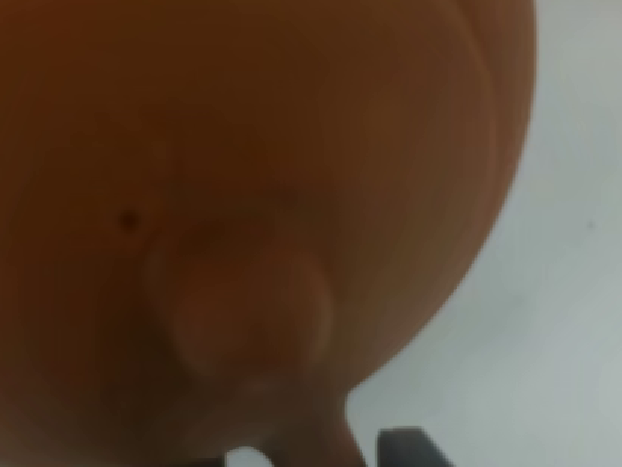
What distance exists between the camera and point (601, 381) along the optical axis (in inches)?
10.27

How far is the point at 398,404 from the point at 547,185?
0.221 ft

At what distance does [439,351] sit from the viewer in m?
0.23

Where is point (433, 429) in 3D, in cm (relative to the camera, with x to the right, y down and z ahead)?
(3.2, 5.2, 24.5)

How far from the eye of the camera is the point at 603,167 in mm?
215

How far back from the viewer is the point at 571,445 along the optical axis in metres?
0.27

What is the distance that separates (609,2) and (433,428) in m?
0.12

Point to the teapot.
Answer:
[159,150]

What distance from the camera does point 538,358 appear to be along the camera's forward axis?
9.67 inches

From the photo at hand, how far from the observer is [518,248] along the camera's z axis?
21.9cm

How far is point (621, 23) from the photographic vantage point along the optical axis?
0.19m

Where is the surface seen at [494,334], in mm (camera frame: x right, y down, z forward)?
(46, 26, 235)

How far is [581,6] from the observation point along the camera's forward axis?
0.19m

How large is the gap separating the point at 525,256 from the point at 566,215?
0.01m

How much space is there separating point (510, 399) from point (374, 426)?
0.134 ft
